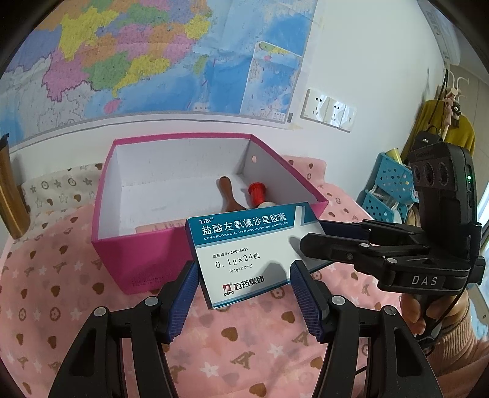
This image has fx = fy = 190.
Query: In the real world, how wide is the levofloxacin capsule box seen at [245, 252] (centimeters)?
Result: About 6.1 centimeters.
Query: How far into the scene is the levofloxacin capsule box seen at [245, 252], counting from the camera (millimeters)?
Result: About 127 millimeters.
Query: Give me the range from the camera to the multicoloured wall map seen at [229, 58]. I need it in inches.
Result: About 11.0 inches.
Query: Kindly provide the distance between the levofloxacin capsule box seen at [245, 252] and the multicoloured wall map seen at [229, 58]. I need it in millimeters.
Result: About 373 millimeters.
